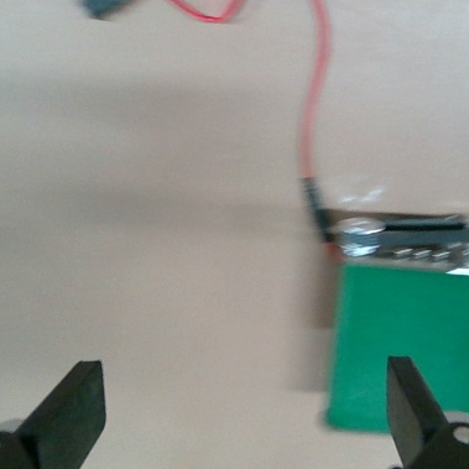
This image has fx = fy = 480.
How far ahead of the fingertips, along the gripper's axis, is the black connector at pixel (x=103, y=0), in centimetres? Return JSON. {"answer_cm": 21.1}
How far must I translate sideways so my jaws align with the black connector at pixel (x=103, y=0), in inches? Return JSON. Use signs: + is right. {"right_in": -4.8}
